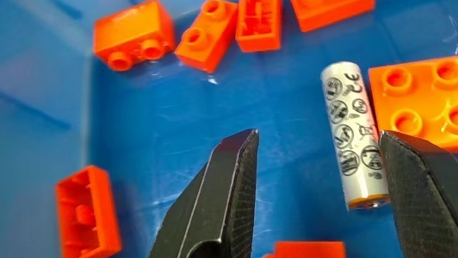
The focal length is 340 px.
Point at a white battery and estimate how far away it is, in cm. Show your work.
Position in the image: (354, 129)
Edges: (340, 62), (369, 208)
Size in the image = √((369 - 340)² + (208 - 62)²) = 149 px
Actual size ≈ 5.3 cm
Depth = focal length × actual size / size in the image = 340 × 5.3 / 149 = 12.1 cm
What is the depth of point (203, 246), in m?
0.058
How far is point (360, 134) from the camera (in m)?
0.112
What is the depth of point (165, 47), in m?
0.164
